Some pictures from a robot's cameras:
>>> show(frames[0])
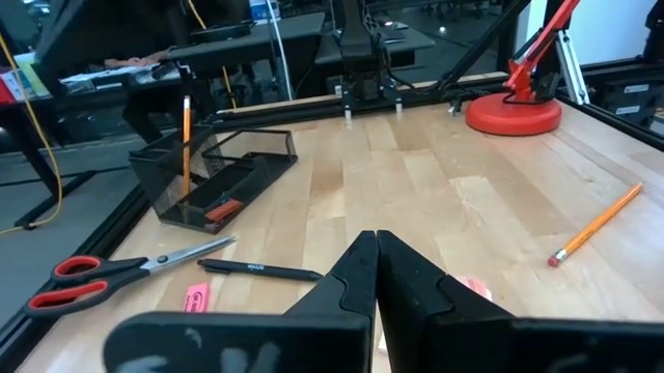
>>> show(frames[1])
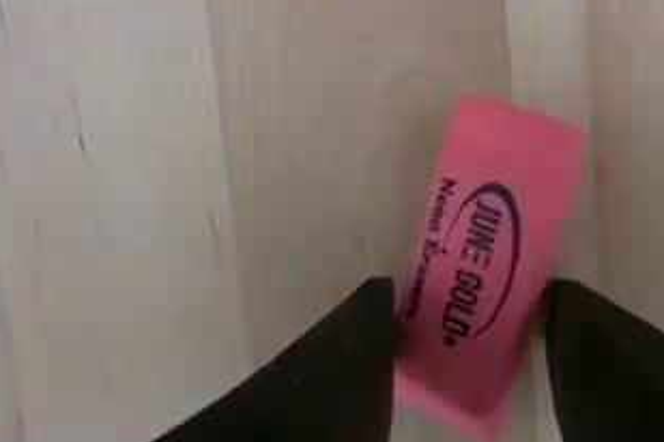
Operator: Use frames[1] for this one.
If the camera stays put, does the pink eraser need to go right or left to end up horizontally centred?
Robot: Left.
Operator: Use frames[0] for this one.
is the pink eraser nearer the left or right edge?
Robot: Left.
